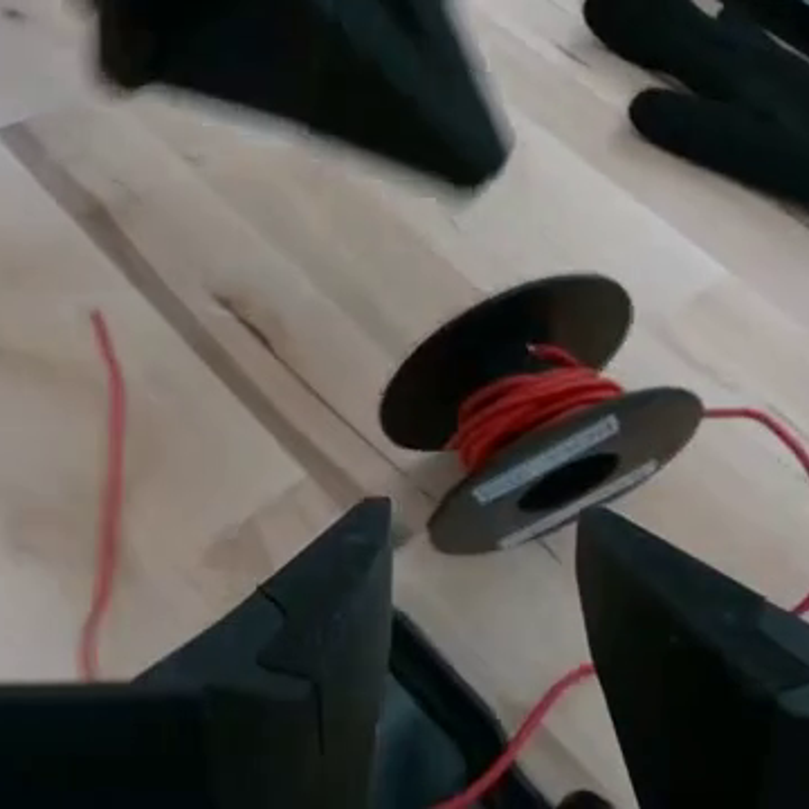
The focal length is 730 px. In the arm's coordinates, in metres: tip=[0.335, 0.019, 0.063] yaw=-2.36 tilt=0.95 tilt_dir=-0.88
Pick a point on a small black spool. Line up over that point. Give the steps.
Small black spool: pixel (542, 416)
Spot straight below the gripper: (435, 646)
Error right in the image ≈ 0.016 m
Error up in the image ≈ 0.036 m
Image right, in the arm's axes = (cos(yaw), sin(yaw)) = (cos(-2.36), sin(-2.36)) = (-0.710, -0.704)
Image up, in the arm's axes = (-sin(yaw), cos(yaw)) = (0.704, -0.710)
Move = error right · image right + error up · image up = 0.016 · (-0.710, -0.704) + 0.036 · (0.704, -0.710) = (0.014, -0.037) m
Target = tip + move = (0.335, 0.019) + (0.014, -0.037) = (0.349, -0.018) m
Distance to move = √(0.014² + (-0.037)²) = 0.040 m
Lined up already (within 0.02 m)? 0.040 ≥ 0.02, so no
